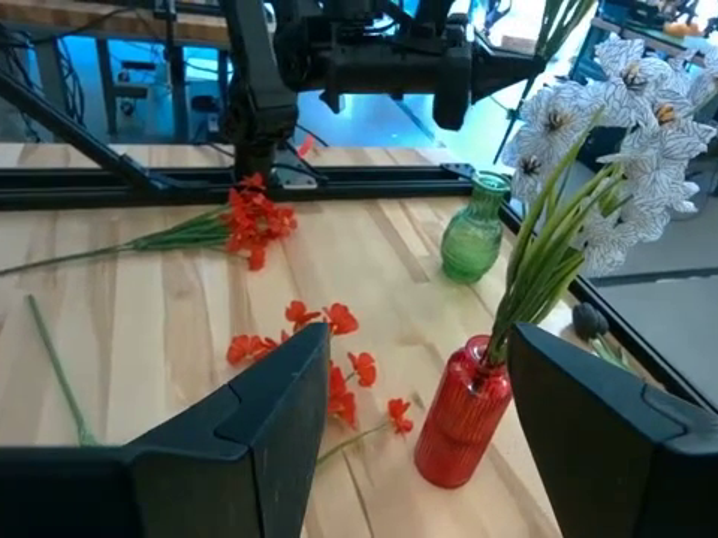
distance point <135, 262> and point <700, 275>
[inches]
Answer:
approx 104.7 inches
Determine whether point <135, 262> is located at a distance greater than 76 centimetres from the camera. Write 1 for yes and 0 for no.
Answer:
0
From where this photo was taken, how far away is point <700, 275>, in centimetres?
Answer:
Depth: 233.9 centimetres.
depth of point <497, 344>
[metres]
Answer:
The camera is 0.309 metres from point <497, 344>.
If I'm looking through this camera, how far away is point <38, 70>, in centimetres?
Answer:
Roughly 138.0 centimetres from the viewpoint.
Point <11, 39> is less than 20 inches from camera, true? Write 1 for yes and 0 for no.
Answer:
0
